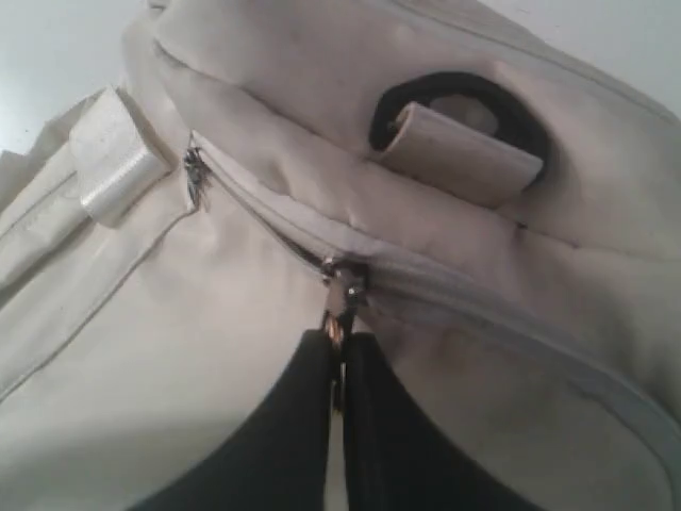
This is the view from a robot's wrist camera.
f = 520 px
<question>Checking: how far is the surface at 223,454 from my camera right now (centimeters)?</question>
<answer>Depth: 7.1 cm.</answer>
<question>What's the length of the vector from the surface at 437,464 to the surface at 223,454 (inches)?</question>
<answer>~1.1 in</answer>
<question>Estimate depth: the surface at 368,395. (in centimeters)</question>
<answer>The camera is 8.8 cm from the surface at 368,395.</answer>
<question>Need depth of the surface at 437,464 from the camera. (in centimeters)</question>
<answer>I'd say 7.0 cm.</answer>
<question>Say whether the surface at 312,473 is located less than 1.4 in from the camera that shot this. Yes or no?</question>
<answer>No.</answer>
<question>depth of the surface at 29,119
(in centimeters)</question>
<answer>Its depth is about 41.6 cm.</answer>
